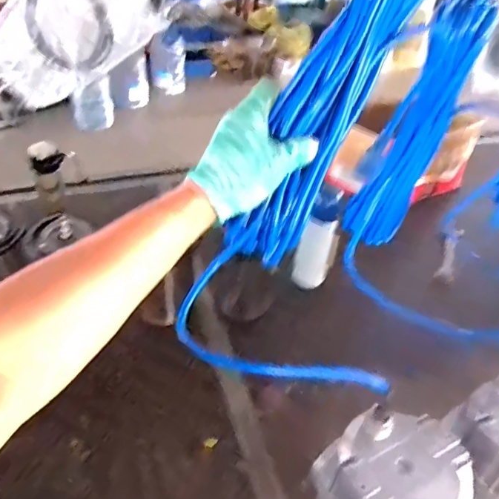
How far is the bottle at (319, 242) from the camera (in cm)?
93.8
